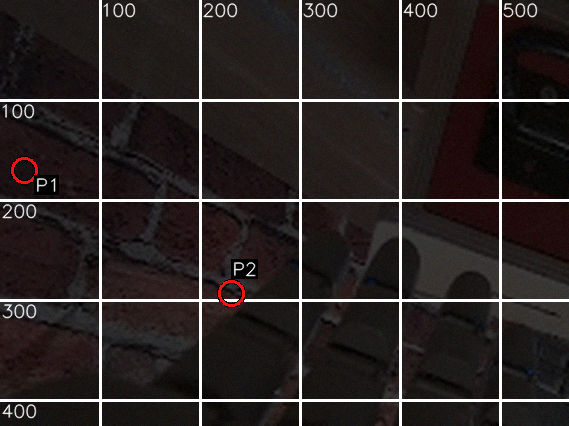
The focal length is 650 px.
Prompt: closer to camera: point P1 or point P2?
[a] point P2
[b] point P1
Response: [b]

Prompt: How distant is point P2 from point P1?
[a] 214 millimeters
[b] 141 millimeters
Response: [a]

